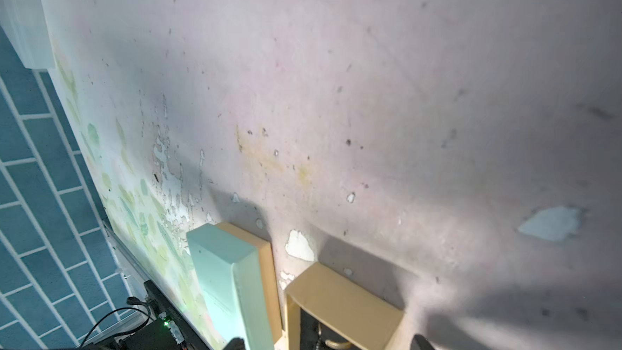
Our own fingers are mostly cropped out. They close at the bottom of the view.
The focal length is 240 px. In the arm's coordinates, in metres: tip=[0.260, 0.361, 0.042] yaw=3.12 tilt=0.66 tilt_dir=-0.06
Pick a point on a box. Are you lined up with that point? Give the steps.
Box: pixel (345, 299)
Going straight down, the gripper lands at: (358, 300)
Offset right in the picture ~ -0.001 m
Offset up in the picture ~ 0.009 m
Picture right, in the arm's axes = (cos(yaw), sin(yaw)) = (cos(3.12), sin(3.12)) = (-1.000, 0.022)
Picture up, in the arm's axes = (-sin(yaw), cos(yaw)) = (-0.022, -1.000)
Move = offset right * picture right + offset up * picture up = -0.001 * (-1.000, 0.022) + 0.009 * (-0.022, -1.000) = (0.001, -0.009) m
Goal = tip + move = (0.260, 0.361) + (0.001, -0.009) = (0.261, 0.352) m
Distance to move = sqrt(0.001**2 + (-0.009)**2) = 0.009 m
Lined up (within 0.02 m)? 0.009 < 0.02, so yes
